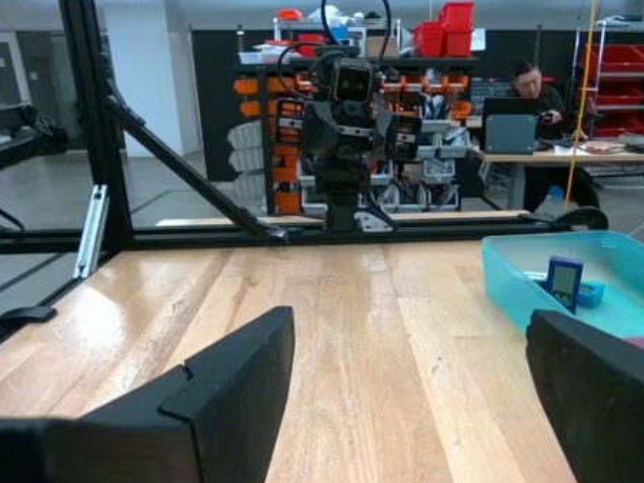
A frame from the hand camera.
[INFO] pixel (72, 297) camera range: 602 mm
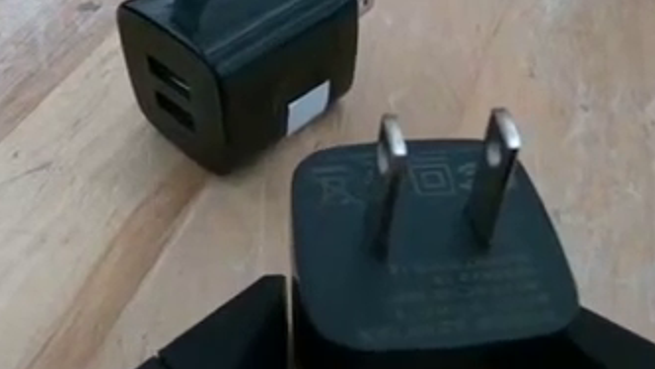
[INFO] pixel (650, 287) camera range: 119 mm
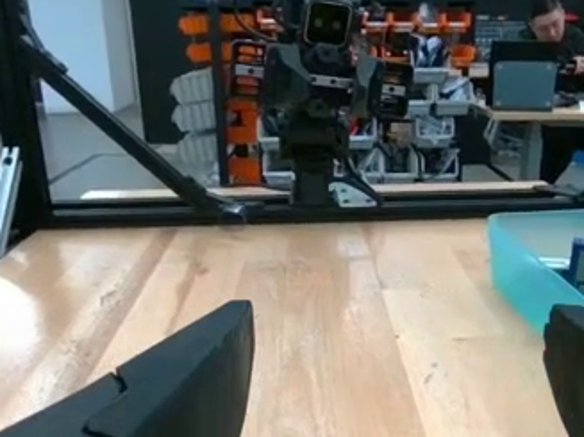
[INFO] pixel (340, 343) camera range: 467 mm
